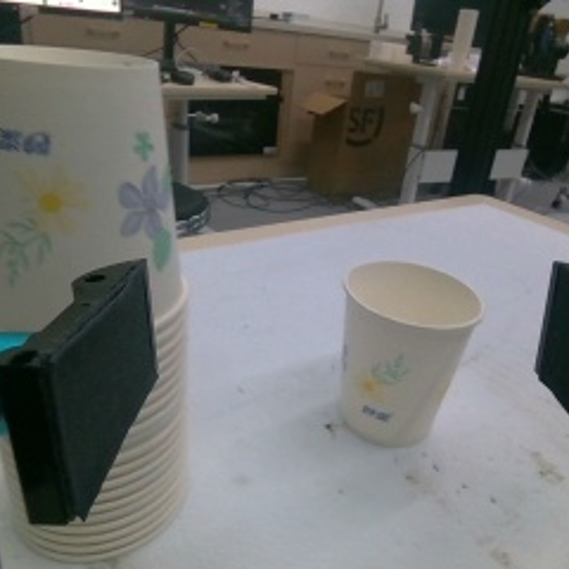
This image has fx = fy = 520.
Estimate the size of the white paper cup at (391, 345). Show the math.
True size: about 9.7 cm
Opposite edges: (353, 430), (427, 268)
Size in the image = sqrt((427 - 353)^2 + (430 - 268)^2) = 178 px
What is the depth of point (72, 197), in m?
0.140
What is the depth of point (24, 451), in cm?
6.6
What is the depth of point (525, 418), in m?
0.306
